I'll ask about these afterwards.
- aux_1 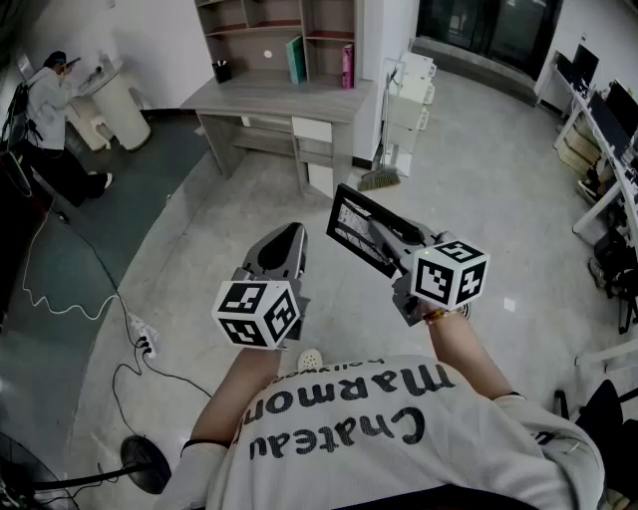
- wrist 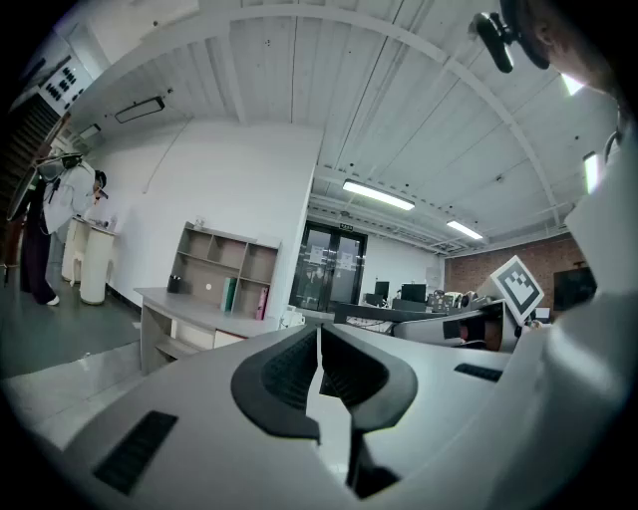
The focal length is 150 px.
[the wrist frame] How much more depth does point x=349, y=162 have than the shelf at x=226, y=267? Approx. 0.90 meters.
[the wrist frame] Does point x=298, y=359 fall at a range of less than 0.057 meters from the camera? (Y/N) N.
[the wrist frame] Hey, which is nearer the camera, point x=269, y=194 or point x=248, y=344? Point x=248, y=344.
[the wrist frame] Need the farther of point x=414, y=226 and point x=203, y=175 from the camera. Point x=414, y=226.
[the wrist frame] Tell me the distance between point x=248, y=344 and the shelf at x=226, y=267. Approx. 1.30 meters.
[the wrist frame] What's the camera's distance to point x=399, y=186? Approx. 2.27 meters.
